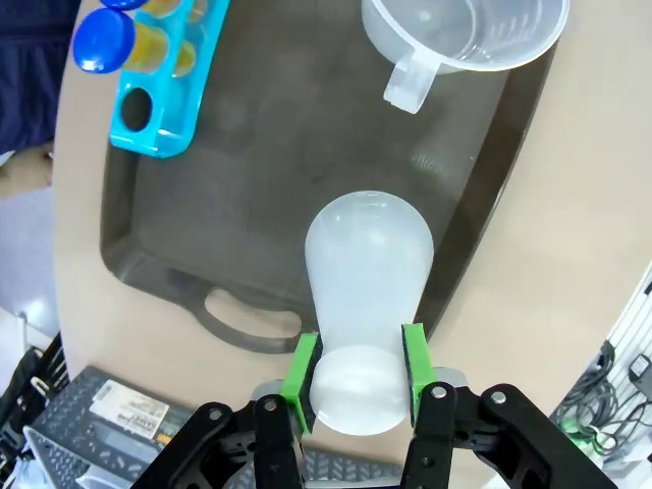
In the real scene, pixel (562, 73) and pixel (72, 187) are separated by 43.4 centimeters, point to point.
The distance from the camera to pixel (569, 235) is 27.6 centimeters.
From where the picture was taken, pixel (391, 179) is about 26.6 centimeters away.
Of pixel (345, 361) and pixel (33, 356), nearest the camera position is pixel (345, 361).
